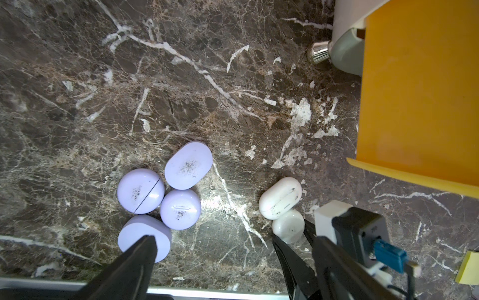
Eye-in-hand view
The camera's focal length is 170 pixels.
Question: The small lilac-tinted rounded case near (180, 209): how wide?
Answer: 4.7 centimetres, roughly.

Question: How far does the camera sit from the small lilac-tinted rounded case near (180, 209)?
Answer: It's roughly 20.0 centimetres from the lens.

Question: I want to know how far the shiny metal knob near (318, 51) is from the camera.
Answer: Somewhere near 21.1 centimetres.

